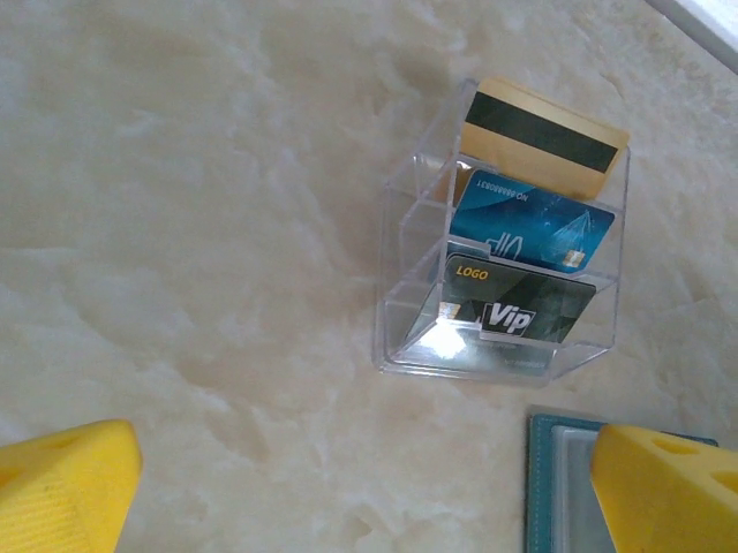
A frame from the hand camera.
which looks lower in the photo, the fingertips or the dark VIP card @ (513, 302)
the fingertips
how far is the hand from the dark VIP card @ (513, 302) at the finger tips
about 13.2 centimetres
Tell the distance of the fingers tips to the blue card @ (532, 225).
about 14.8 centimetres
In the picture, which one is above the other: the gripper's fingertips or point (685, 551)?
the gripper's fingertips
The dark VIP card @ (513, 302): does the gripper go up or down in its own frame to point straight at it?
down
